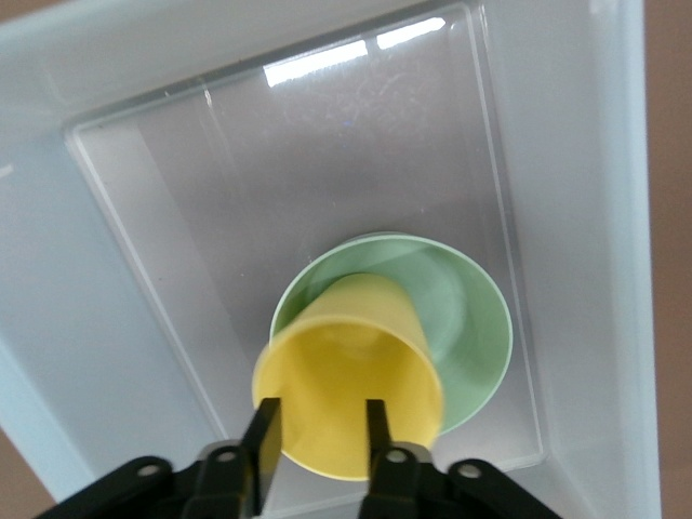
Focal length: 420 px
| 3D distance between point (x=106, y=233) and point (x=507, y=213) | 9 inches |
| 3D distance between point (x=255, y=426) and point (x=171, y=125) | 6 inches |
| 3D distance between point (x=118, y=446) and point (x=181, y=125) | 6 inches |
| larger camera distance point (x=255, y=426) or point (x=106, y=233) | point (x=106, y=233) |
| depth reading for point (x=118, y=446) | 8 inches |
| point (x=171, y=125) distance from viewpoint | 8 inches |
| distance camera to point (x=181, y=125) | 8 inches |
